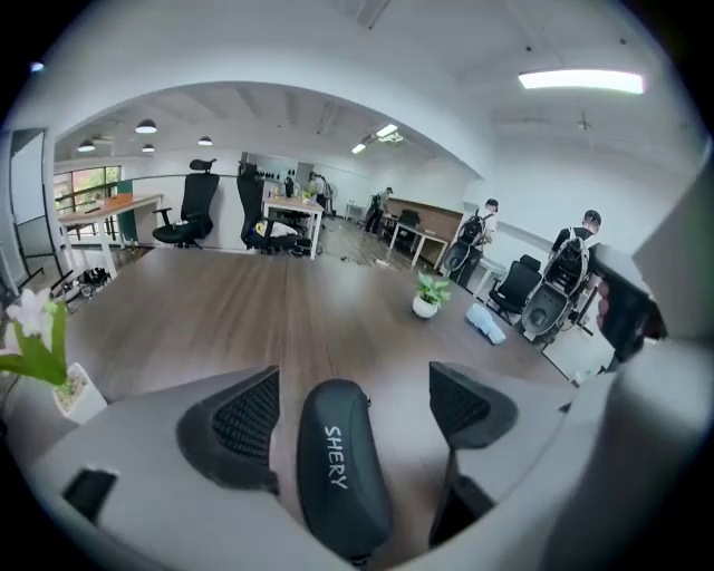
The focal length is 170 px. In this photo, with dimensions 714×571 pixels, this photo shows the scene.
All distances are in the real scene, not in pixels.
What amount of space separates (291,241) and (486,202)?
112.58 inches

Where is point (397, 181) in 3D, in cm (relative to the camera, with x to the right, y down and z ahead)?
(146.6, -354.3, 511.5)

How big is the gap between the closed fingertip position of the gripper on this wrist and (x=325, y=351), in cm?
15.9

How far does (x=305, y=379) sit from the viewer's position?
20.0 centimetres

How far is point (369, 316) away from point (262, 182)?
2.161 metres

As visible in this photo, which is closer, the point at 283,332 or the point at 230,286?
the point at 283,332

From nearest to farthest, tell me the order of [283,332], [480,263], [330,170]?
[283,332], [480,263], [330,170]

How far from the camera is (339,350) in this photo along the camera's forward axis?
0.260 metres

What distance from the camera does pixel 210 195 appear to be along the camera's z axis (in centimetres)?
133.5

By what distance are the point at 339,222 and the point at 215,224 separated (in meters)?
4.585

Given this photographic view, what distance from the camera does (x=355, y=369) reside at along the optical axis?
23.4 centimetres

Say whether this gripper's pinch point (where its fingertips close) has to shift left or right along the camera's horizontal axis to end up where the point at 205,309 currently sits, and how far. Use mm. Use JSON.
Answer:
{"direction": "left", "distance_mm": 277}

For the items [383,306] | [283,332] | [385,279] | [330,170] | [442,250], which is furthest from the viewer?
[330,170]

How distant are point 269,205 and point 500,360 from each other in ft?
7.971

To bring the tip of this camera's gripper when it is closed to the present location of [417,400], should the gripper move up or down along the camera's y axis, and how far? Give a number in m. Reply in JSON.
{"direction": "down", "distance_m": 0.116}

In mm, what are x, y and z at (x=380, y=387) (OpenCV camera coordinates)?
(37, 148, 217)

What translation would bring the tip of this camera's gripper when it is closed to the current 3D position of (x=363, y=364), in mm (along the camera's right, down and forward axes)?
(5, 71, 137)

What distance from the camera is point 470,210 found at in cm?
278.3

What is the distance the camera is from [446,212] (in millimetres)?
3488

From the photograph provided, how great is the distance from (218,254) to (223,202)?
1.779m

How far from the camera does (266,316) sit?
0.279m

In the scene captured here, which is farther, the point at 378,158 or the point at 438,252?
the point at 378,158

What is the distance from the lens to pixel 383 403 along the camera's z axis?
19.6 centimetres

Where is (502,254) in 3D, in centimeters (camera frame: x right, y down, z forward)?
(252.7, -51.2, 230.6)

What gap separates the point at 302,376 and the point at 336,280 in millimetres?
298

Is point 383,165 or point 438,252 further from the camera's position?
point 383,165

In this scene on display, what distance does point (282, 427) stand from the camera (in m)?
0.139
